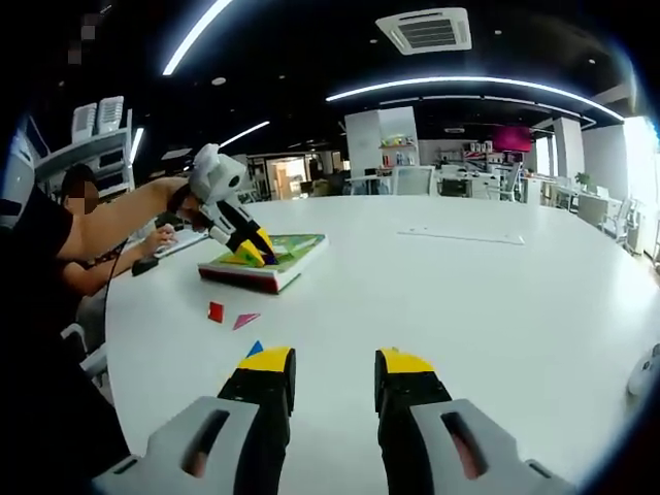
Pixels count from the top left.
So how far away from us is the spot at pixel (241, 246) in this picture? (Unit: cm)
32.5 centimetres
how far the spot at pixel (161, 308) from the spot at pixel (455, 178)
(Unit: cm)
336.4 centimetres
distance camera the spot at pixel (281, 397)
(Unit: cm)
6.4 centimetres
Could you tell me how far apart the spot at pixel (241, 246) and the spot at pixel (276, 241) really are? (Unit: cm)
14.1 centimetres
